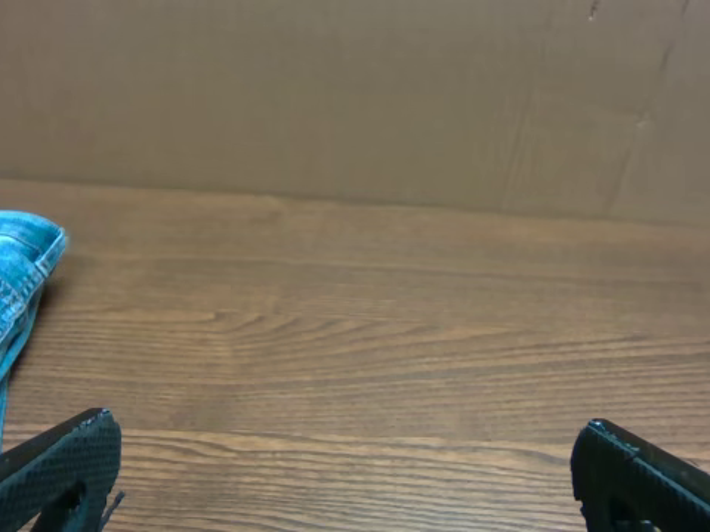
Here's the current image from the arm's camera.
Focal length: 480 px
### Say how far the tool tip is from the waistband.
14.1 inches.

